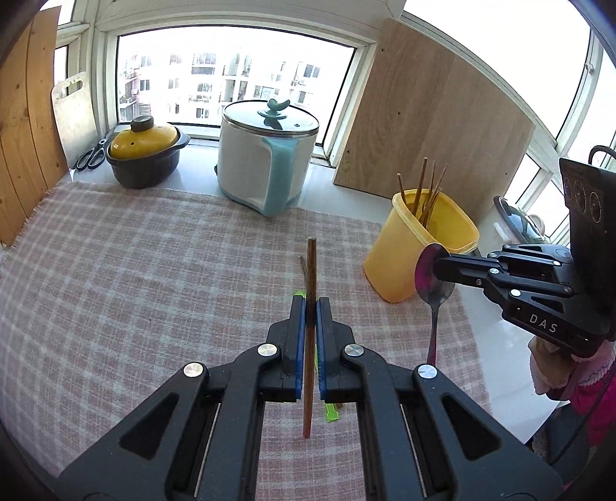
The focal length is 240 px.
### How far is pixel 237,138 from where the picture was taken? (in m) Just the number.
0.319

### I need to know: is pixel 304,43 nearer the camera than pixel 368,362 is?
No.

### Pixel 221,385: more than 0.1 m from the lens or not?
No.

